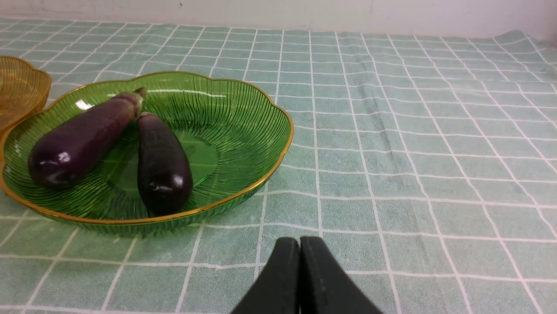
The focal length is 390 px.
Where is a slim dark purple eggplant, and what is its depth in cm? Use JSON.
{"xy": [70, 148], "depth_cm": 32.6}
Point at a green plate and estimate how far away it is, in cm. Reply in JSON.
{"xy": [233, 129], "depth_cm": 42.7}
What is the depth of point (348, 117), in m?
0.46
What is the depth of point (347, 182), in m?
0.36
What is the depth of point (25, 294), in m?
0.26
